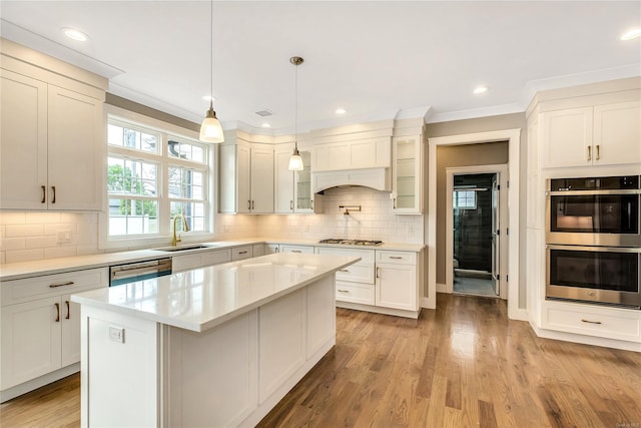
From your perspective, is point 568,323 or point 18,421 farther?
point 568,323

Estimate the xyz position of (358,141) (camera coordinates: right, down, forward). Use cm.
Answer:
(54, -103, 416)

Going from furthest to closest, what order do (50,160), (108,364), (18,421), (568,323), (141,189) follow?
(141,189) > (568,323) > (50,160) > (18,421) > (108,364)

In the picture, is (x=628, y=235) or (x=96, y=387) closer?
(x=96, y=387)

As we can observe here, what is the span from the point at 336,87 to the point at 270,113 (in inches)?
47.1

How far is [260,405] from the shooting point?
1.86 meters

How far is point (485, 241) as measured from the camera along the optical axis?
597 cm

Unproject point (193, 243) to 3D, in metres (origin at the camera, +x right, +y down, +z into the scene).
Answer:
(-1.78, 0.41, 4.09)

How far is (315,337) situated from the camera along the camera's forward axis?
2.55 m

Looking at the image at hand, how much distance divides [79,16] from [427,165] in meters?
3.91

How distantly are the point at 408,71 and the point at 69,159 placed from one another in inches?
126

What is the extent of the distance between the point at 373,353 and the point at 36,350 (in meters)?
2.71

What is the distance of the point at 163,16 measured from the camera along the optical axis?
204 centimetres

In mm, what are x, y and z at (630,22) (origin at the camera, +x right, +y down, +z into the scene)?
(2244, -1385, 2111)

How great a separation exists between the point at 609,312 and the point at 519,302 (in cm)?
92

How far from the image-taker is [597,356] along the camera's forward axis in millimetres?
2754

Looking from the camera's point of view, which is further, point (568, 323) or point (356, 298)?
point (356, 298)

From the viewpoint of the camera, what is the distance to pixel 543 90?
308 centimetres

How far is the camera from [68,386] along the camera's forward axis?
225 centimetres

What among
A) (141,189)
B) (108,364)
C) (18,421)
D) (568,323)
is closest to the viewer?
(108,364)

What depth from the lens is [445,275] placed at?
16.6ft

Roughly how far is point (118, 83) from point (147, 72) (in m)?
0.49

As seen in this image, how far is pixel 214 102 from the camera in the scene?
362cm
